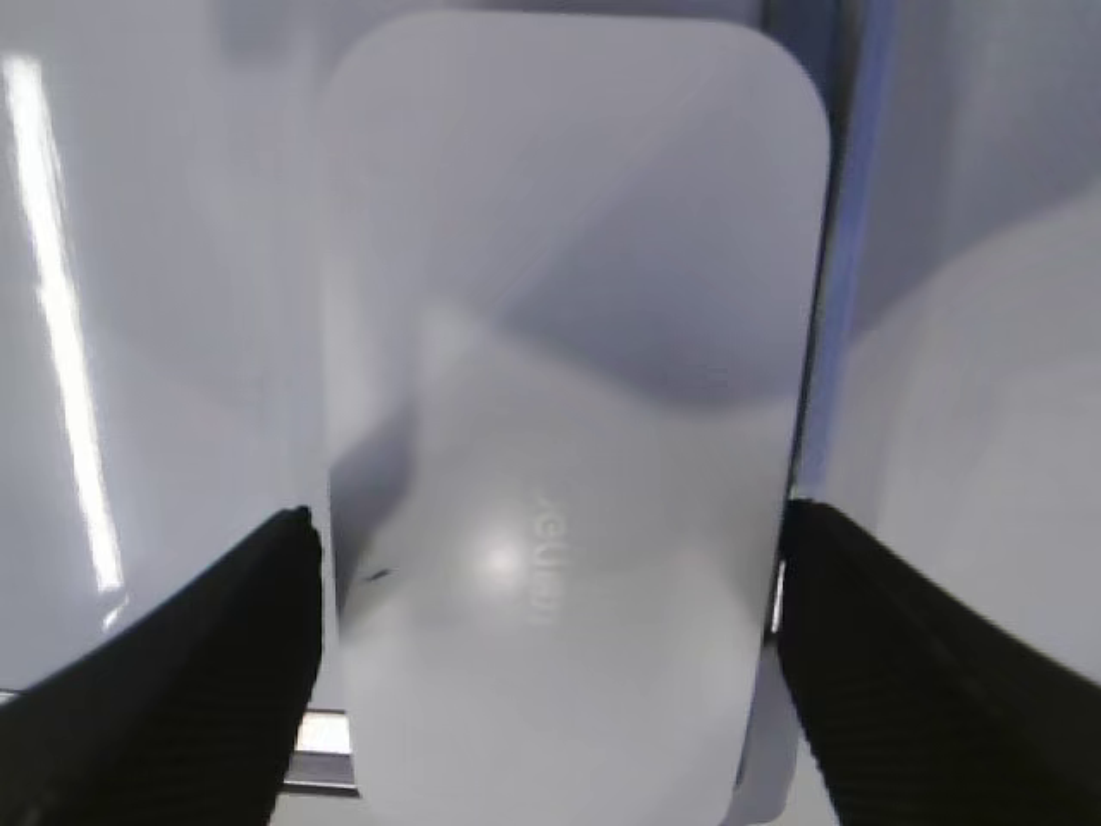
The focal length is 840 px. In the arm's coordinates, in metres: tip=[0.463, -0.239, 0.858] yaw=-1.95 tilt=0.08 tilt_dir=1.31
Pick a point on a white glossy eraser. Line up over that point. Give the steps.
White glossy eraser: pixel (568, 398)
Going straight down, the gripper lands at: (546, 559)
Error right in the image: about 0.003 m
Error up in the image: about 0.026 m
Image right, in the arm's axes = (cos(yaw), sin(yaw)) = (cos(-1.95), sin(-1.95)) = (-0.370, -0.929)
Image up, in the arm's axes = (-sin(yaw), cos(yaw)) = (0.929, -0.370)
Move = error right * image right + error up * image up = 0.003 * (-0.370, -0.929) + 0.026 * (0.929, -0.370) = (0.023, -0.012) m
Target = tip + move = (0.463, -0.239) + (0.023, -0.012) = (0.486, -0.251) m
Length of the move = sqrt(0.023^2 + (-0.012)^2) = 0.026 m
Lined up before the move (within 0.02 m)? 0.026 >= 0.02, so no
